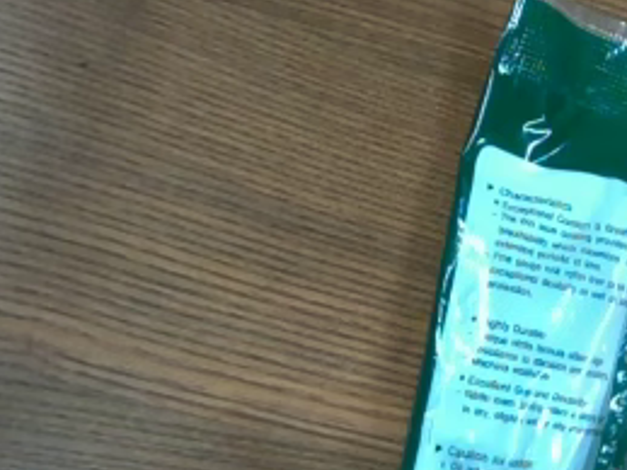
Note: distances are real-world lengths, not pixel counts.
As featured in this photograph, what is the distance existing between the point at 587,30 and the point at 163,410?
0.481ft

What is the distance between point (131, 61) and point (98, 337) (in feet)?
0.220

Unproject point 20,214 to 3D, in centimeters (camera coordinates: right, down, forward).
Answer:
(-6.7, -0.4, 19.8)

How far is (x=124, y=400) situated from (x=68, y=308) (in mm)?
26

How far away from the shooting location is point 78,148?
0.200m

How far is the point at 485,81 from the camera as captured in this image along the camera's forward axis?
0.211m

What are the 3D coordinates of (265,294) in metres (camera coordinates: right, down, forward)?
(-0.011, 0.015, 0.202)

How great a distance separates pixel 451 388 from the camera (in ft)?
0.626

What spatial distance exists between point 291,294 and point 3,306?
67 mm

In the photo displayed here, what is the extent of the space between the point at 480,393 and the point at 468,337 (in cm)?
1.4

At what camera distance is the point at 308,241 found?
204mm

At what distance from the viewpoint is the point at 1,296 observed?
19.6cm

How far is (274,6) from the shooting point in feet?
0.678

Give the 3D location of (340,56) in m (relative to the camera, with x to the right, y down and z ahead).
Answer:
(0.008, -0.046, 0.208)

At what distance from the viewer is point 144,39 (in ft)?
0.666

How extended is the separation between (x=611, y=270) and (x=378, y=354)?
6.5cm

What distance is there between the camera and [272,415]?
0.201m

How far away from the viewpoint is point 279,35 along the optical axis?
8.13 inches
